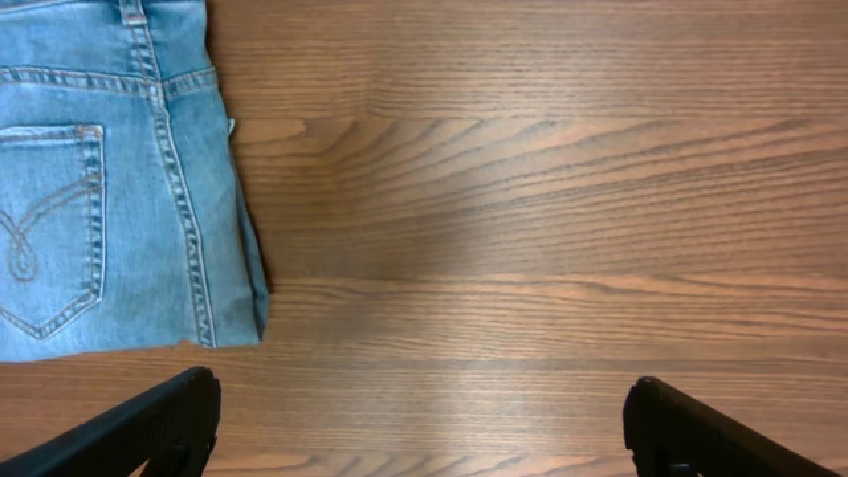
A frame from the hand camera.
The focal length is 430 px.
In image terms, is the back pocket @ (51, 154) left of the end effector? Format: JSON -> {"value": true}
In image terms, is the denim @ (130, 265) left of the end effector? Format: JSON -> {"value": true}
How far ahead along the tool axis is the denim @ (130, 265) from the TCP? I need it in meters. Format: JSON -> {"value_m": 0.182}
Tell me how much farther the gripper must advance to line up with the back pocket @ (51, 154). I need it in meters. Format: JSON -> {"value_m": 0.203}
